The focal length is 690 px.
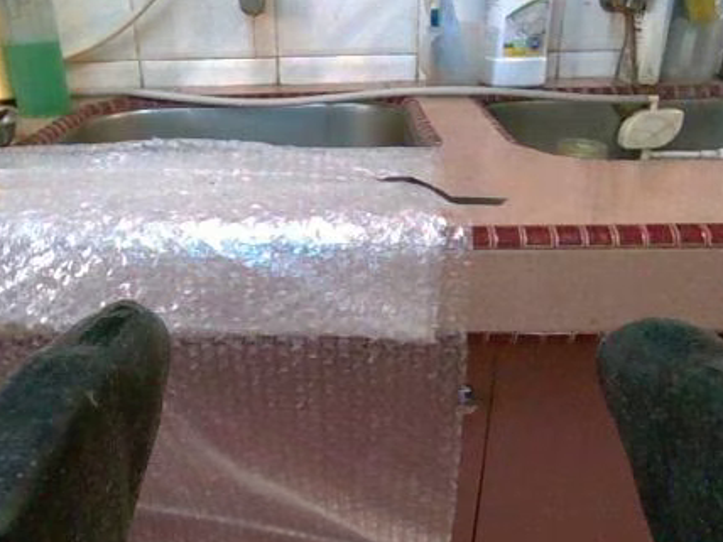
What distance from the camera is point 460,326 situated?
0.44 meters

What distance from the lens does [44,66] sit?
2.485 feet

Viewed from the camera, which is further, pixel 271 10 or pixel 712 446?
pixel 271 10

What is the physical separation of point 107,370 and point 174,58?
3.072 ft

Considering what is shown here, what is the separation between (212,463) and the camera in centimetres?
50.2

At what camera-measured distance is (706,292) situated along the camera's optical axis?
46.1 cm

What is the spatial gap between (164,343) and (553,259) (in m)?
0.38

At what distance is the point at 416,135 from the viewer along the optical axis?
0.72 metres

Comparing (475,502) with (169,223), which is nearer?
(169,223)

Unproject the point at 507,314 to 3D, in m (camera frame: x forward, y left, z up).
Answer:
(0.465, -0.099, -0.030)

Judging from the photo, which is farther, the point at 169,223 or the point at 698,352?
the point at 169,223

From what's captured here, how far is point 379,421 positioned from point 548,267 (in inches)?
6.00

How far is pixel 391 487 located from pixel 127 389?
1.454ft

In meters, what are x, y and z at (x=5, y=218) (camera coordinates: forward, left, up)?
(0.428, 0.232, 0.034)

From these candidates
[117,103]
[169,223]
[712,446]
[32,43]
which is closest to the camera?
[712,446]

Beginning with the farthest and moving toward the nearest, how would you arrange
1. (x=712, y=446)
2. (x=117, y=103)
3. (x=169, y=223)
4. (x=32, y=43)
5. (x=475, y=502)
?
(x=117, y=103), (x=32, y=43), (x=475, y=502), (x=169, y=223), (x=712, y=446)

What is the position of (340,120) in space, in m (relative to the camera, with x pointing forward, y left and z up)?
(0.882, 0.028, 0.194)

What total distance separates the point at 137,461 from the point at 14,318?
393 mm

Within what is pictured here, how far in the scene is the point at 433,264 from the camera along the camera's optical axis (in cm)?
42.9

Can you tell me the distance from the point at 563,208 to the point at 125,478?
1.461 feet

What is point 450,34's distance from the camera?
32.95 inches

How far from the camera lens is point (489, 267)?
44.7 centimetres

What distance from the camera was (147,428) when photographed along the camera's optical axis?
8.6 centimetres
